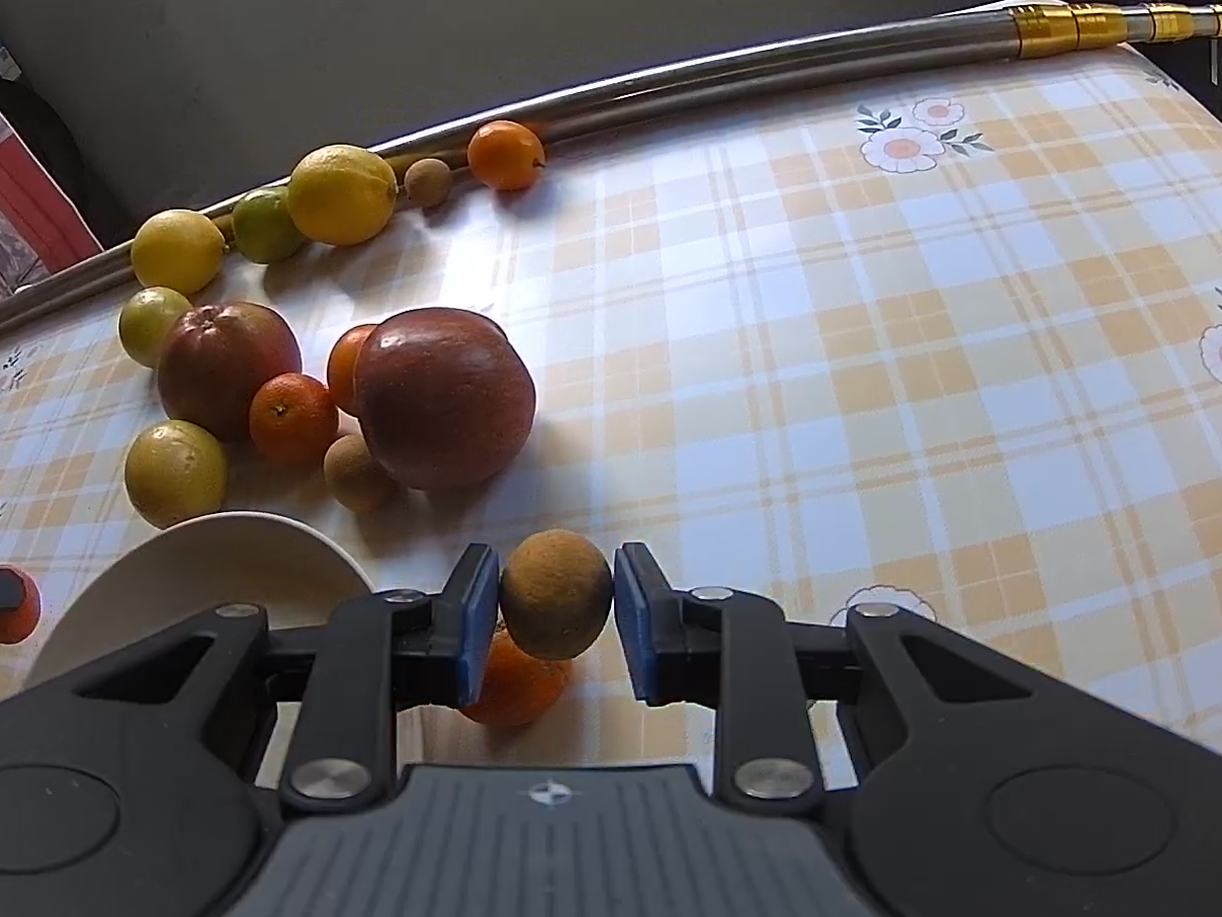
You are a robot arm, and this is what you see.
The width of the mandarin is 42mm.
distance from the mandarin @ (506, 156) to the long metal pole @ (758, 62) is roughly 144mm
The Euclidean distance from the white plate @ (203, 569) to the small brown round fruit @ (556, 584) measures 196mm.
